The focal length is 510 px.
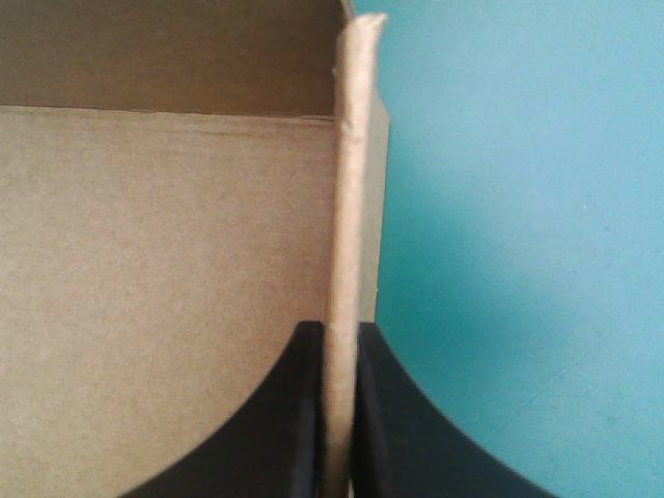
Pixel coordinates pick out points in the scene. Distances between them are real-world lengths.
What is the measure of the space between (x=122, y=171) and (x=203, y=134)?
0.034 metres

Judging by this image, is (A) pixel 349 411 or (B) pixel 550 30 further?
(B) pixel 550 30

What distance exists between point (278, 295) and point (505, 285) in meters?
0.076

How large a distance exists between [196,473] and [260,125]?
0.129 meters

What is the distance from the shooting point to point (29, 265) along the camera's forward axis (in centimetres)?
19.8

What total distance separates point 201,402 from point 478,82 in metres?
0.146

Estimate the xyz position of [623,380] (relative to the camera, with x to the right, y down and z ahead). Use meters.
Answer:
(0.090, 0.048, 0.160)

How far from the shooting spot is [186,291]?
186 mm

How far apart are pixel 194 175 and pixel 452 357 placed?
0.353 ft

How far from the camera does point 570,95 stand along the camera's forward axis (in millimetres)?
157

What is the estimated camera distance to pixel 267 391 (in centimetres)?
8.7

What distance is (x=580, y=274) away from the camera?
0.160 m

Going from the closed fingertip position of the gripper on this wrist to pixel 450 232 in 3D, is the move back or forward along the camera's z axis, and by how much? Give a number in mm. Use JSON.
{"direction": "forward", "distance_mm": 44}

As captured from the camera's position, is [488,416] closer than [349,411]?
No

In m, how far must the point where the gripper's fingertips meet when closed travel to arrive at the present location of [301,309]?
0.056

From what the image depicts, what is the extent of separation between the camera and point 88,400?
0.197 metres

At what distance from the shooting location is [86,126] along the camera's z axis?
187 mm

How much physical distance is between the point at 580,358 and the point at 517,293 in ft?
0.090

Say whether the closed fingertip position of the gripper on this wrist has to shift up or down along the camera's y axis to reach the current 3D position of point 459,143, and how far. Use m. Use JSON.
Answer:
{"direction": "up", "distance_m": 0.058}

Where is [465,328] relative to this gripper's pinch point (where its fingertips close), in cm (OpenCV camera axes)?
(4.2, 0.2, 4.5)

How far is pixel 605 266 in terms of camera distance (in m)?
0.158

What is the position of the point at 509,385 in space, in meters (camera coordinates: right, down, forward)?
(0.058, 0.052, 0.166)

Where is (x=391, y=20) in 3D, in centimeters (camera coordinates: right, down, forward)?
(2.0, -6.6, 16.5)

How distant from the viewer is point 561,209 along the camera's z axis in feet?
0.524

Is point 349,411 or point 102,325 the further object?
point 102,325
